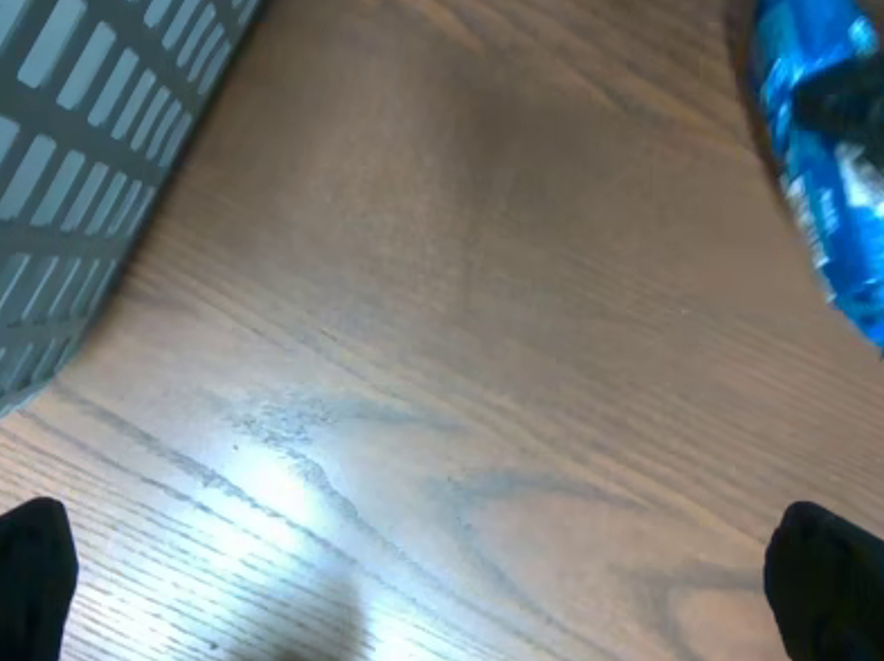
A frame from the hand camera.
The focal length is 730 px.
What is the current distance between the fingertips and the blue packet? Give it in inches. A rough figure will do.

12 inches from the fingertips.

